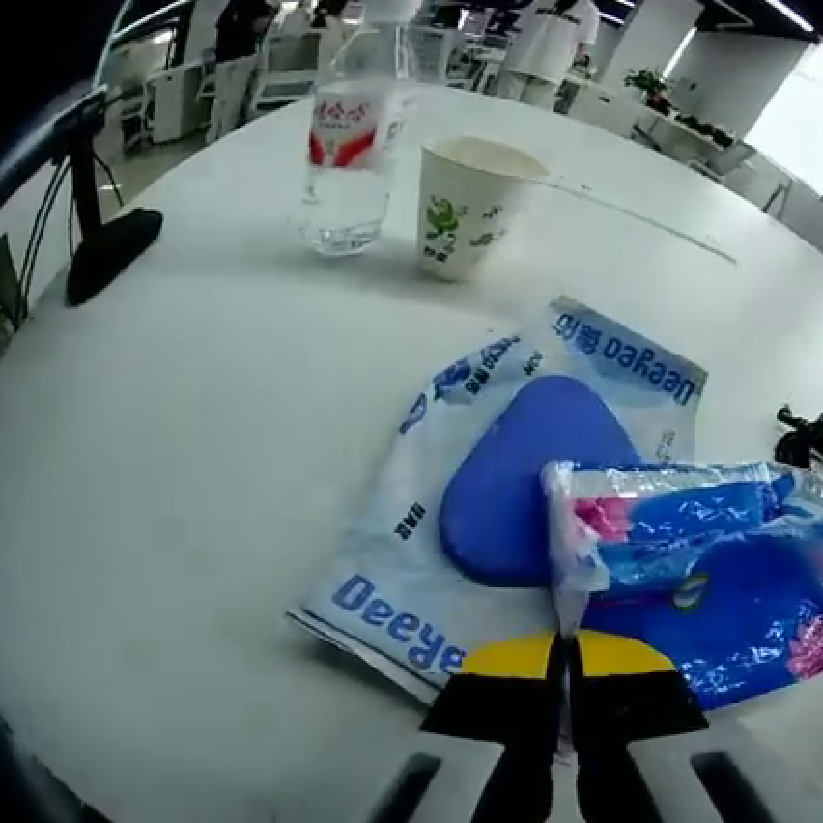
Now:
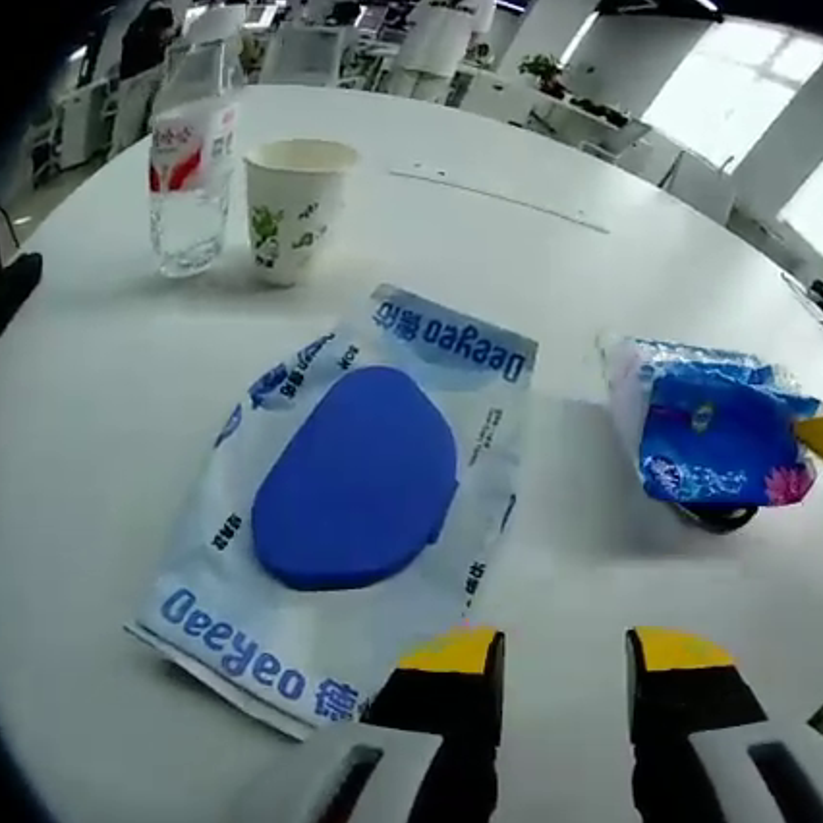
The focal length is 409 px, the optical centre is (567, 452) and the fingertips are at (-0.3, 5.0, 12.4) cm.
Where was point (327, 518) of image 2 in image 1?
[521, 518]
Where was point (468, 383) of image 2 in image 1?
[643, 401]
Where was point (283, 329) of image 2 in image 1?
[454, 323]
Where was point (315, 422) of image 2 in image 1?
[505, 422]
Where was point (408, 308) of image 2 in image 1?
[588, 322]
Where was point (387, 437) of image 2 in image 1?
[576, 446]
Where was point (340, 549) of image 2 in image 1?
[533, 549]
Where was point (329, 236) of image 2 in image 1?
[505, 239]
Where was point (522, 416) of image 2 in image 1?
[691, 438]
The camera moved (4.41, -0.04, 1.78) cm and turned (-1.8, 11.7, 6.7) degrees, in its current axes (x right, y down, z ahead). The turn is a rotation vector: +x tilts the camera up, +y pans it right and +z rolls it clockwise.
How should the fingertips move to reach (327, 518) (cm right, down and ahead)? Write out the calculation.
In image 1: (521, 518)
Lens distortion: too large to triangulate
Depth: about 13.4 cm
Right of the camera: about -9.1 cm
Down from the camera: about 2.5 cm
From the fingertips = (right, down, depth) - fingertips = (-9.1, 2.5, 13.4) - (-0.3, 5.0, 12.4) = (-8.8, -2.5, 1.0) cm
Is that point where the fingertips would close? no
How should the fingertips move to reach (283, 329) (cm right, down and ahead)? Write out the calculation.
In image 1: (454, 323)
Lens distortion: too large to triangulate
Depth: about 17.8 cm
Right of the camera: about -15.7 cm
Down from the camera: about -6.8 cm
From the fingertips = (right, down, depth) - fingertips = (-15.7, -6.8, 17.8) - (-0.3, 5.0, 12.4) = (-15.4, -11.8, 5.4) cm
Is that point where the fingertips would close? no
